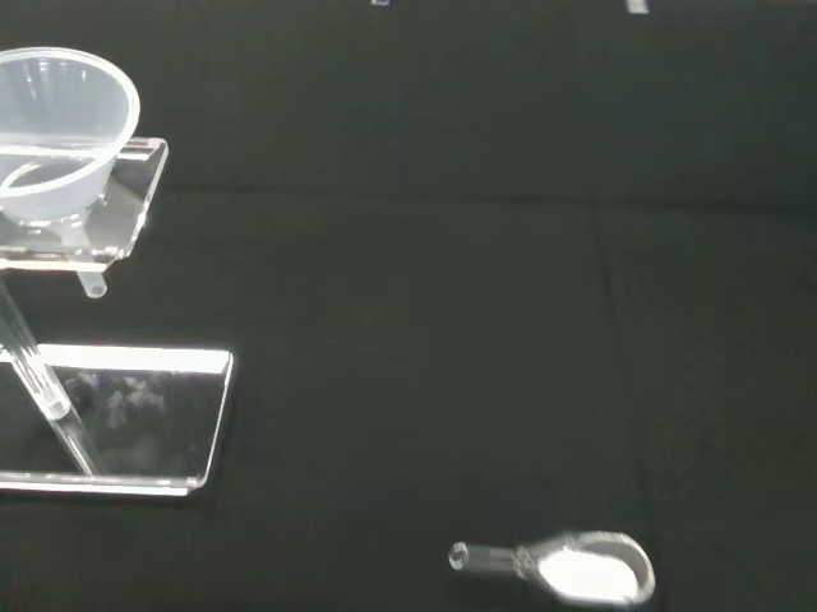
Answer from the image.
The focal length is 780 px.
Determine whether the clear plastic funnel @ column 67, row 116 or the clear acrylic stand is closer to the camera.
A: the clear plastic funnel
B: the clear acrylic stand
A

